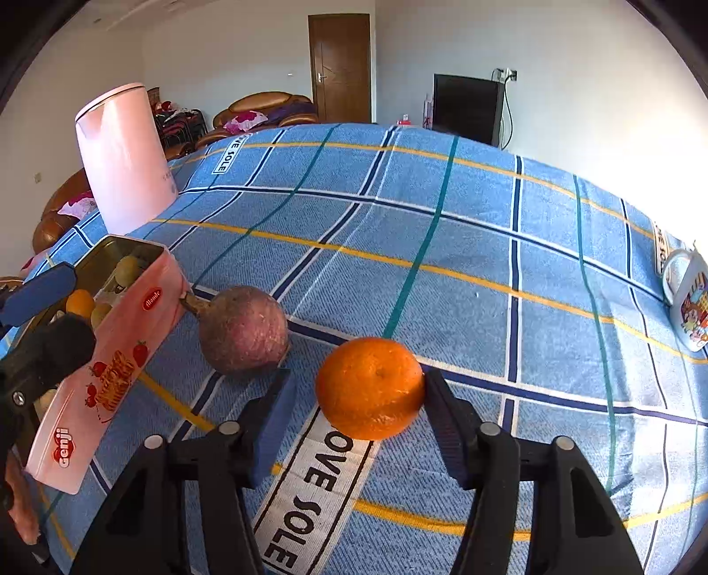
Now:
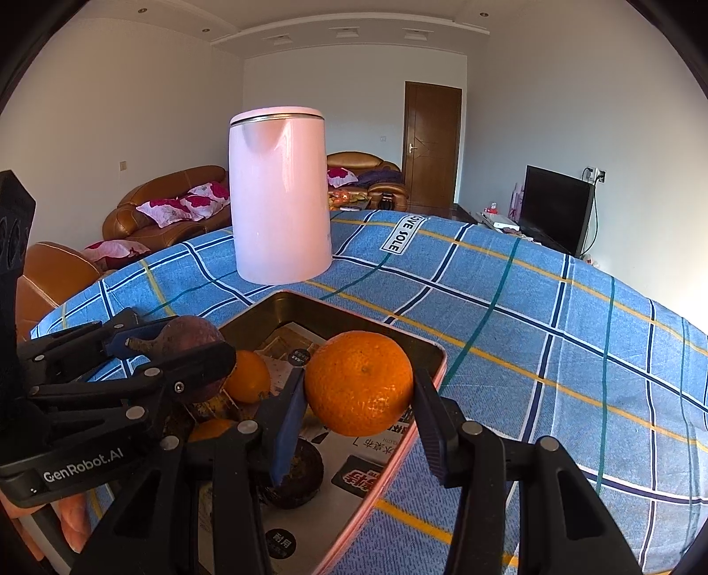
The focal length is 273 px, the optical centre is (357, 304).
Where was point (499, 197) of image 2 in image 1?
[412, 109]
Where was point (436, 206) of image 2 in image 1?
hidden
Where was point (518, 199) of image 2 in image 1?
[430, 108]
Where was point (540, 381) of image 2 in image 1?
[319, 247]
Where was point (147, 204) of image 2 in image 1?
[66, 204]
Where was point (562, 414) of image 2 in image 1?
[335, 277]
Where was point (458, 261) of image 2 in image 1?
[272, 162]
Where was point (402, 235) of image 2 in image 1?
[230, 155]
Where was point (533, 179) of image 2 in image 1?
[441, 86]
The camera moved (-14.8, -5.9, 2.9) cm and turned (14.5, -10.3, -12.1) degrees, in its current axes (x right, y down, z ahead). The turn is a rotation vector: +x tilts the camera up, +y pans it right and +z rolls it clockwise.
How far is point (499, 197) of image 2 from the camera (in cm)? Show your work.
Match in image 1: (412, 109)
Lens distortion: too large to triangulate
Estimated depth ≈ 245.5 cm
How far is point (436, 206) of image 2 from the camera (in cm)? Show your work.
Match in image 1: hidden, so can't triangulate
Estimated depth ≈ 409.1 cm
